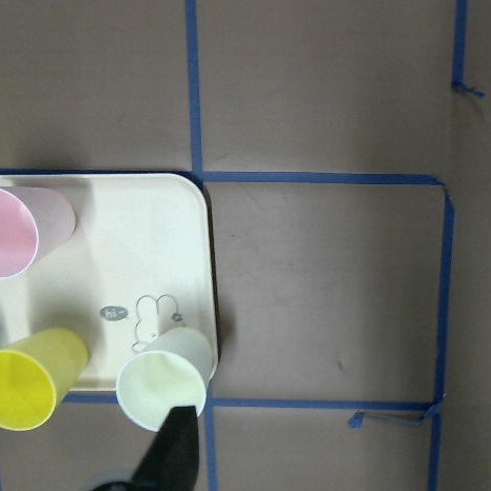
Tell me whether the jaws would still fall short of the yellow cup near column 26, row 377 once pushed 64 centimeters along their axis. Yes or no?

no

Side of the yellow cup near column 26, row 377 with respect to the end effector: left or right?

Left, no doubt.

